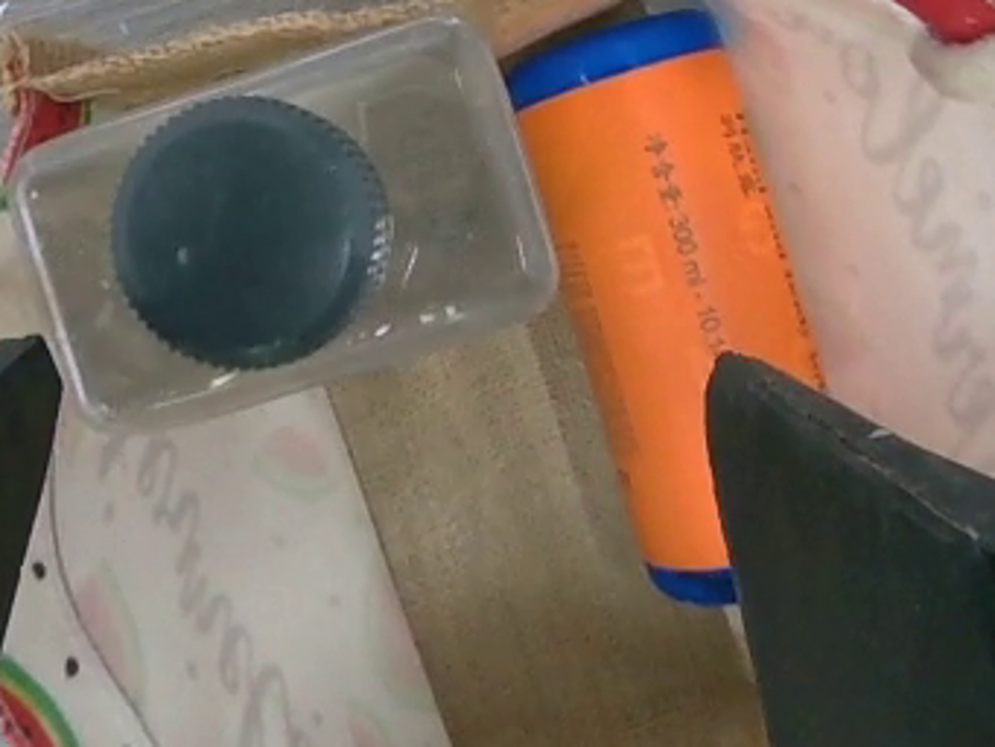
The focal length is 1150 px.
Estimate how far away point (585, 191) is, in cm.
26.3
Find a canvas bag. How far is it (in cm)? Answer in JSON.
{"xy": [599, 704], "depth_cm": 31.7}
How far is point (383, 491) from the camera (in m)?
0.32
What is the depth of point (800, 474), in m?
0.12
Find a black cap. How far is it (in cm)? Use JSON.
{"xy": [249, 240], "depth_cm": 14.2}
